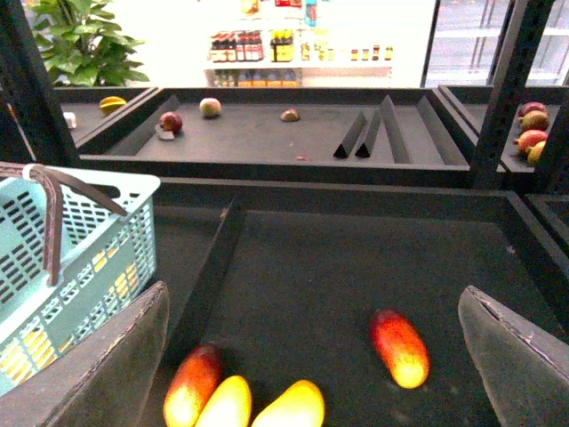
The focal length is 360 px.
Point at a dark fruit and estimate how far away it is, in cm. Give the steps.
Location: (171, 120)
Edges: (159, 121), (181, 121)
Size in the image = 181 - 159 = 22 px
Real size: about 7.8 cm
Distance from the camera = focal length * real size / size in the image = 360 * 7.8 / 22 = 127.6 cm
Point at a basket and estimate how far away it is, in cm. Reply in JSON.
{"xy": [77, 251], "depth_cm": 42.5}
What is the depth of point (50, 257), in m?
0.365
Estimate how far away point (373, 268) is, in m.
0.695
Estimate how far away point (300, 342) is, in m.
0.555
